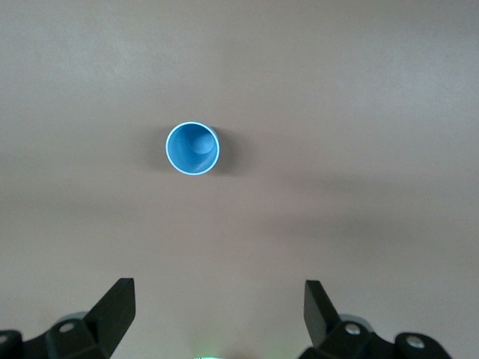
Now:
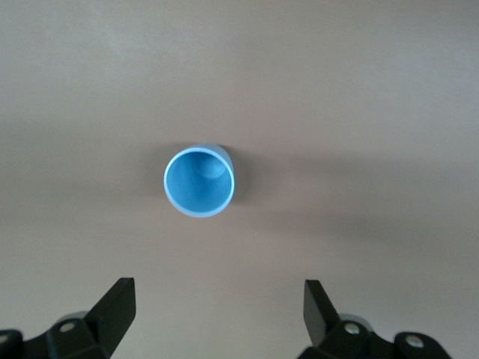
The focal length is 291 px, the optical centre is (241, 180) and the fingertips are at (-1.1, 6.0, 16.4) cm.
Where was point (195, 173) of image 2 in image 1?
[189, 149]
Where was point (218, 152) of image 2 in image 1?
[209, 127]
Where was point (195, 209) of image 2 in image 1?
[191, 171]
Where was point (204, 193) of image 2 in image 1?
[197, 162]
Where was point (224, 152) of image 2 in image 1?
[213, 130]
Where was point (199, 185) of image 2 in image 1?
[192, 158]
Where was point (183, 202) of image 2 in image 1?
[181, 165]
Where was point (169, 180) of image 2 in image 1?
[169, 147]
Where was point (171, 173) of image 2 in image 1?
[171, 141]
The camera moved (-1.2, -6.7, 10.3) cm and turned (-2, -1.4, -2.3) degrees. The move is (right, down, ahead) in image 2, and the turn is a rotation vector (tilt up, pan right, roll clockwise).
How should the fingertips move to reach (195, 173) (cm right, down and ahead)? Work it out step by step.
Match in image 1: (189, 149)
Lens distortion: small
Corrected for the turn = (189, 149) rotated by (2, 1.4, 2.3) degrees = (198, 137)
Shift in y = 137 − 173 = -36 px
Pixels from centre = 137 − 180 = -43 px
Depth = (focal length × move down − pixels from centre × move ahead) ÷ shift = (291 × (-6.7) − (-43) × 10.3) ÷ (-36) = (-1949.7 − (-442.9)) ÷ (-36) = -1506.8 ÷ (-36) = 41.9 cm
Right of the camera = (x − centre x) × depth ÷ focal length = (195 − 241) × 41.9 ÷ 291 = -6.6 cm
Down from the camera = (y − centre y) × depth ÷ focal length = (173 − 180) × 41.9 ÷ 291 = -1.0 cm
Offset = (right, down, depth) − fingertips = (-6.6, -1.0, 41.9) − (-1.1, 6.0, 16.4) = (-5.5, -7.0, 25.5) cm
Between the fingers? no
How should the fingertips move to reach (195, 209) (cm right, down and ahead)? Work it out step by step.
Match in image 1: (191, 171)
Lens distortion: small
Corrected for the turn = (191, 171) rotated by (2, 1.4, 2.3) degrees = (199, 159)
Shift in y = 159 − 209 = -50 px
Pixels from centre = 159 − 180 = -21 px
Depth = (focal length × move down − pixels from centre × move ahead) ÷ shift = (291 × (-6.7) − (-21) × 10.3) ÷ (-50) = (-1949.7 − (-216.3)) ÷ (-50) = -1733.4 ÷ (-50) = 34.7 cm
Right of the camera = (x − centre x) × depth ÷ focal length = (195 − 241) × 34.7 ÷ 291 = -5.5 cm
Down from the camera = (y − centre y) × depth ÷ focal length = (209 − 180) × 34.7 ÷ 291 = 3.5 cm
Offset = (right, down, depth) − fingertips = (-5.5, 3.5, 34.7) − (-1.1, 6.0, 16.4) = (-4.4, -2.5, 18.3) cm
Between the fingers? no
